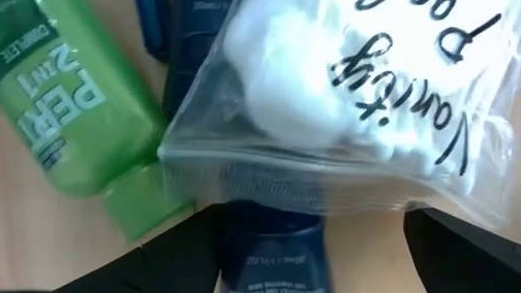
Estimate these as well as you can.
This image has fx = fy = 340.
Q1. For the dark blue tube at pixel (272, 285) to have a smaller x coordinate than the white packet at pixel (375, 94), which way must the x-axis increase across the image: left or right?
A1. right

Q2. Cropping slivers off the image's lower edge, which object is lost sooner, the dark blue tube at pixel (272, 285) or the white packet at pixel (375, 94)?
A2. the dark blue tube

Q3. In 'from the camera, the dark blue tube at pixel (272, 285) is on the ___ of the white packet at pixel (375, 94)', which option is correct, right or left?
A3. left

